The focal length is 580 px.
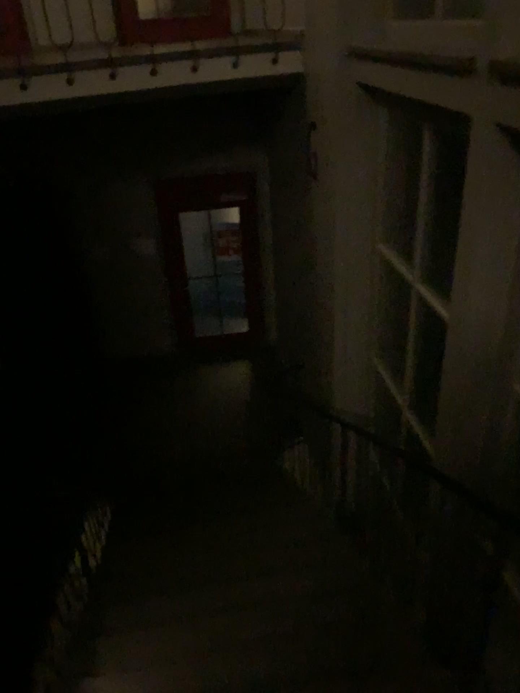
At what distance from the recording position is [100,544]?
13.1ft

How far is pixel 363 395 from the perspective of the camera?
432 cm

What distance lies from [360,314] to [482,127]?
2174 millimetres

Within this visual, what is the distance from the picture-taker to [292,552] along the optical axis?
137 inches

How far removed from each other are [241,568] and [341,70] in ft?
9.52

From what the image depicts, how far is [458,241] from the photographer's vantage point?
2.12m

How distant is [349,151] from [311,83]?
0.58 m

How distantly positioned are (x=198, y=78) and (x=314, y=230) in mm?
1366

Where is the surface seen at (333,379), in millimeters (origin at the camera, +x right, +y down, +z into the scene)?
(601, 324, 4652)

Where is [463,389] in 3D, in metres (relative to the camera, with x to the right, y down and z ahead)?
(0.86, 0.21, 2.42)

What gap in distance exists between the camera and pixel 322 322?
4617 millimetres

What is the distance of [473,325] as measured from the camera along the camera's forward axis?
2256 mm

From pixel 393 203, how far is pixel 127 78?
2.00 meters

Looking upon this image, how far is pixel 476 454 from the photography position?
249cm

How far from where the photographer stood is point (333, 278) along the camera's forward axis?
4.22 meters

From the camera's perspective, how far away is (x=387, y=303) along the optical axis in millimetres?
3574

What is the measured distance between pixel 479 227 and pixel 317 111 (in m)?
2.14

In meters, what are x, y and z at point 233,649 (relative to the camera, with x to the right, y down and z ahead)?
(-0.11, 1.36, 2.51)

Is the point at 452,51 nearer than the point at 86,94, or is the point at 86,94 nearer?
the point at 452,51
